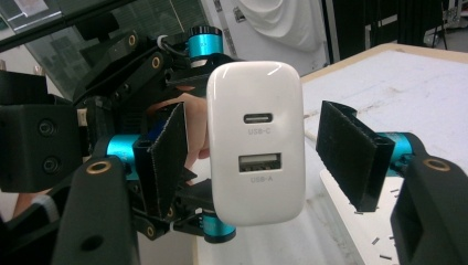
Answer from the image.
Width across the white charger, please. (Unit: centimetres)
Answer: 2.8cm
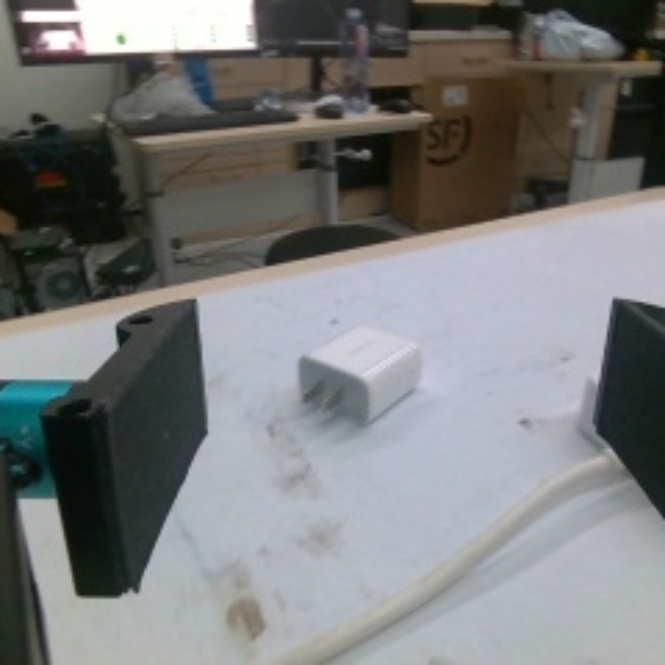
Width across the small white charger, please. (Unit: centimetres)
Answer: 6.1cm
